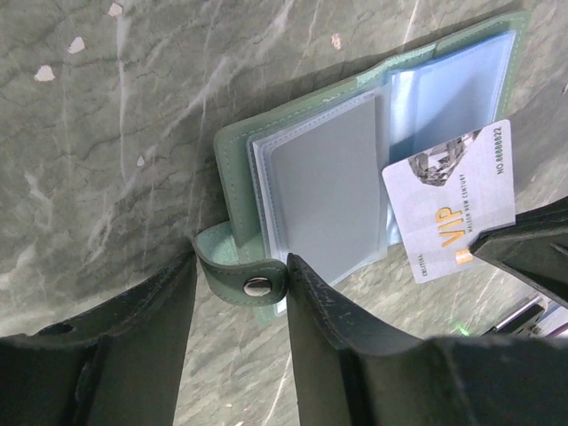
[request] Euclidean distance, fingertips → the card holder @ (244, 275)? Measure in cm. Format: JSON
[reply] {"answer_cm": 1.9}
